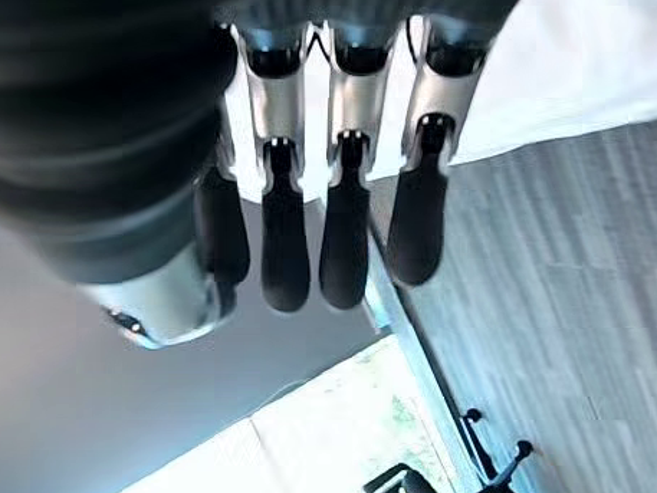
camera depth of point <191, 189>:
8 cm
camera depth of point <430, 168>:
13 cm
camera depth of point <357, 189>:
14 cm
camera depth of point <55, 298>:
172 cm
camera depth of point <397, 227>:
14 cm
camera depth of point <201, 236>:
11 cm
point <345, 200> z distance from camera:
14 cm
